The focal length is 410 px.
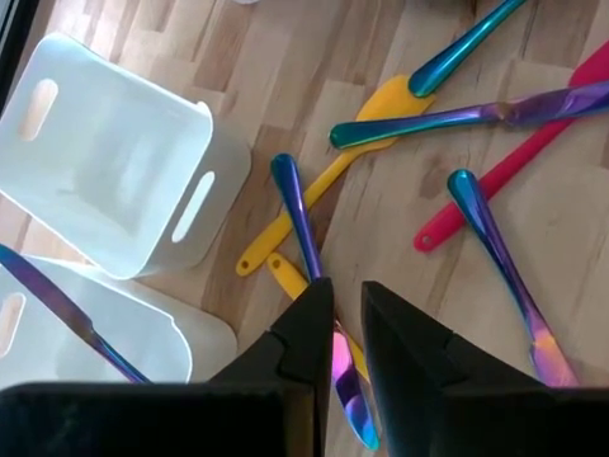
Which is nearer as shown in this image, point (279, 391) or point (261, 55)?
point (279, 391)

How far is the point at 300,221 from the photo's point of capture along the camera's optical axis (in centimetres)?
32.1

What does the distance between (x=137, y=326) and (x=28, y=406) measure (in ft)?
1.20

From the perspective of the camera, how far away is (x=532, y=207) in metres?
0.28

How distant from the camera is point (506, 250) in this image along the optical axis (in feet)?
0.91

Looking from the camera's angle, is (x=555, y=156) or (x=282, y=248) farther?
(x=282, y=248)

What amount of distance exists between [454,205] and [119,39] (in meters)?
0.36

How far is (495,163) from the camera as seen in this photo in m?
0.29

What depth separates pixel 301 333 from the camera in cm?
7.4

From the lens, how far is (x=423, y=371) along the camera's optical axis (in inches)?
2.42

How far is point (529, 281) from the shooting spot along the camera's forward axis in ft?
0.91

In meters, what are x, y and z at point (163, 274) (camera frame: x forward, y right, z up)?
(0.369, -0.128, -0.042)

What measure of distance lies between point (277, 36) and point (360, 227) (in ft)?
0.61

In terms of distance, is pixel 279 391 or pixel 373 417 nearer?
pixel 279 391

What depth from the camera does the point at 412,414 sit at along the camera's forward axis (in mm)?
67

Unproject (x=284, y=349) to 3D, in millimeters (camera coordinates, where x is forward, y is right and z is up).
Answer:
(68, -3, -20)

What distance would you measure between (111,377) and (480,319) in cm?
32.0

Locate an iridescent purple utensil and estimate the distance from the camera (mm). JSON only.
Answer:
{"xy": [301, 208], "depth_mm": 323}
